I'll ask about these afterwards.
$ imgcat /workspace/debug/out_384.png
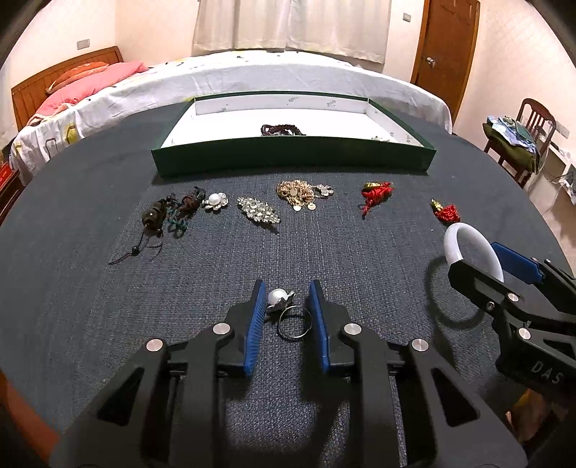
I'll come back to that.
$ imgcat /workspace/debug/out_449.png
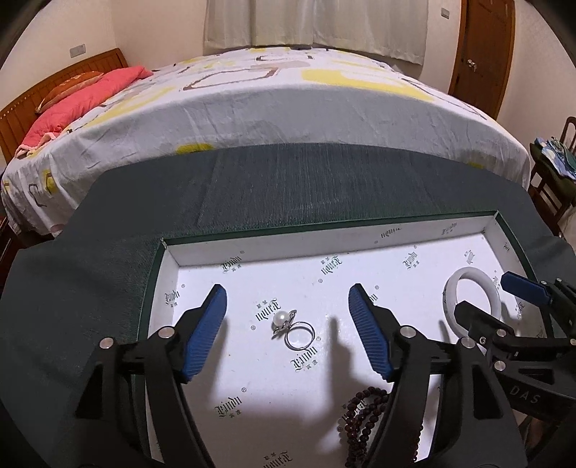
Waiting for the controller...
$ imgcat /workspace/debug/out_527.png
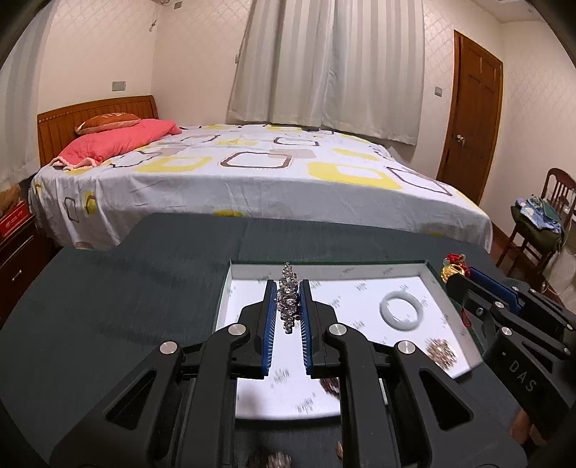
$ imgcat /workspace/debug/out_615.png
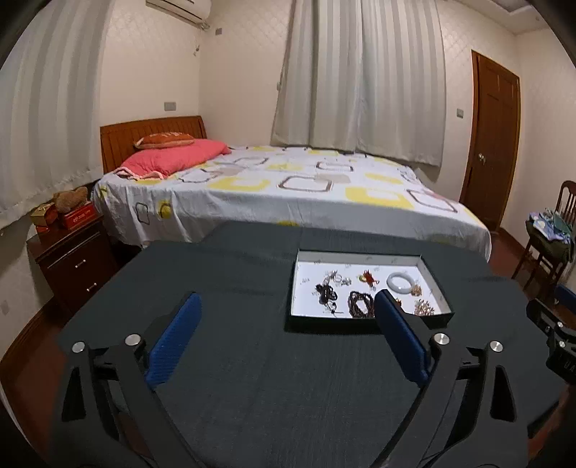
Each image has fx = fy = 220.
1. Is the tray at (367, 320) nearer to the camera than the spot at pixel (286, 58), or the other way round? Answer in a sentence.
I'd say the tray at (367, 320).
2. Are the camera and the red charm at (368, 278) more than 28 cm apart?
yep
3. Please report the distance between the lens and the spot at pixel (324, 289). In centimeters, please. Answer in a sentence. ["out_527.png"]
It's roughly 31.1 cm from the lens.
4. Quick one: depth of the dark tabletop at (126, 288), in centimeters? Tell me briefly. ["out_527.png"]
26.4 cm.
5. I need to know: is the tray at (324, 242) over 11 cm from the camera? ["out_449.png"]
yep
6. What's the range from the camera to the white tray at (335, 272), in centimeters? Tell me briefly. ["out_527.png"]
Somewhere near 32.3 cm.
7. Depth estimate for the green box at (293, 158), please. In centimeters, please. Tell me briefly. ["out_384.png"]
21.2 cm.
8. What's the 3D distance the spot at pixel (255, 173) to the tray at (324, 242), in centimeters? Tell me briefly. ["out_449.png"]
~15.6 cm
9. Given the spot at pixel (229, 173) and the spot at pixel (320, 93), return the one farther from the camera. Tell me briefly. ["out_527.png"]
The spot at pixel (320, 93).
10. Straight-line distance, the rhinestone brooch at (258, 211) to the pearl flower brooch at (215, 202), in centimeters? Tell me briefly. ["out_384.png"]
Straight line: 3.8 cm.
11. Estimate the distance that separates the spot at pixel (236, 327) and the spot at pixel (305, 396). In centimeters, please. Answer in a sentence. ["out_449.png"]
I get 6.5 cm.
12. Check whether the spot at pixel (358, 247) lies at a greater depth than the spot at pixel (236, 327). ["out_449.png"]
yep
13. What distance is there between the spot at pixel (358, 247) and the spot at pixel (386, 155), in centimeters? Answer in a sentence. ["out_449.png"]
They're about 21.1 cm apart.
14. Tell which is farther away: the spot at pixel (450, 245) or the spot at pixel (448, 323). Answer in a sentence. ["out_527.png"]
That's the spot at pixel (450, 245).
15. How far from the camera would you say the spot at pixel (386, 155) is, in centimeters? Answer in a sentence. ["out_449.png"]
I'd estimate 30.7 cm.
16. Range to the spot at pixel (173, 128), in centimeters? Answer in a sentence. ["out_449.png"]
Its depth is about 32.4 cm.
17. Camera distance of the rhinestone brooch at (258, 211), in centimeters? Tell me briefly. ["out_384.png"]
Looks like 16.7 cm.
